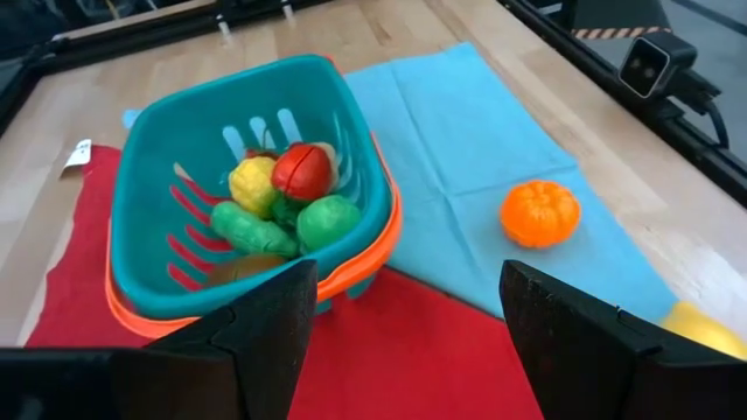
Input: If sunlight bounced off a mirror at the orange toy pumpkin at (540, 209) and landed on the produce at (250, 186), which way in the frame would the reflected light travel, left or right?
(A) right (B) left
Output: (B)
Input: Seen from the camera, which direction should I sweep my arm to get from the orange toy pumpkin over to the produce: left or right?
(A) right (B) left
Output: (B)
